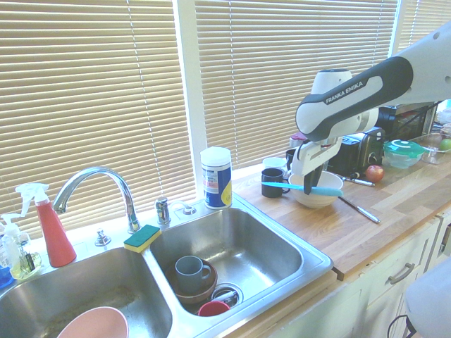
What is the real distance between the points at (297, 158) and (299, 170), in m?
0.031
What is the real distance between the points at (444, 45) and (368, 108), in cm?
12.4
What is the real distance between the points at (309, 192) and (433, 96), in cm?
44.0
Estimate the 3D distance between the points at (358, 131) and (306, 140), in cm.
12.6
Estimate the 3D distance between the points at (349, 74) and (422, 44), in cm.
23.0
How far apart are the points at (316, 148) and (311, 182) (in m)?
0.115
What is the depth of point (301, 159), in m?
0.689
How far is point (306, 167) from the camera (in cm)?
72.0
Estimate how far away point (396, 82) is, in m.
0.412
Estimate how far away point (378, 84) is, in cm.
43.6
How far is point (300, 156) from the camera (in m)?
0.690
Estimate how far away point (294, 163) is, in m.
0.705
